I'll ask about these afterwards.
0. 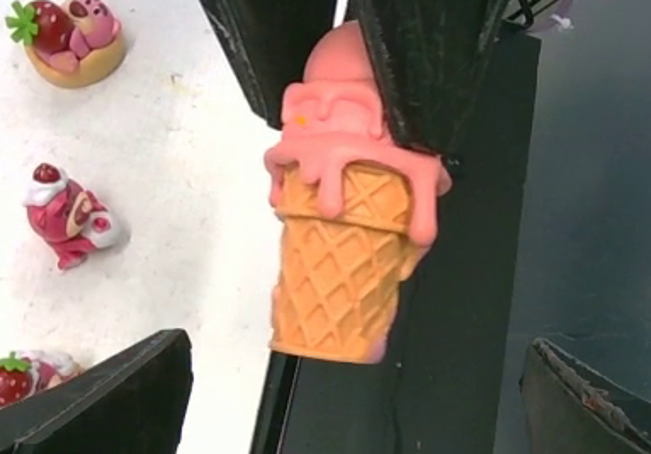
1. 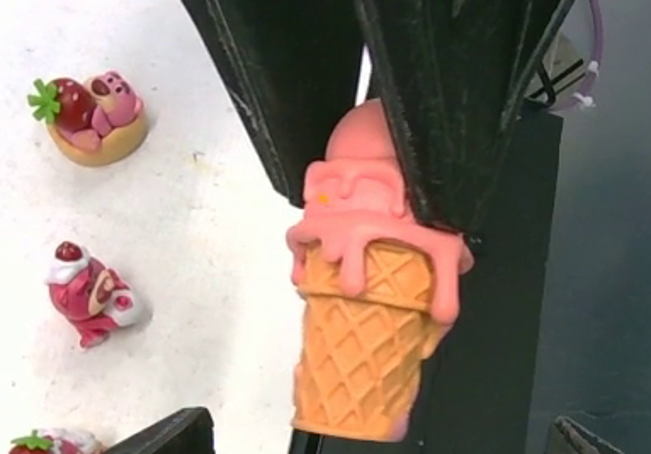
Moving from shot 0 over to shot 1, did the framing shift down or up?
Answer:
up
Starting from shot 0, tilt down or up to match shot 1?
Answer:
up
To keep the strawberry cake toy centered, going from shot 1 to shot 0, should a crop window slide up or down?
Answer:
up
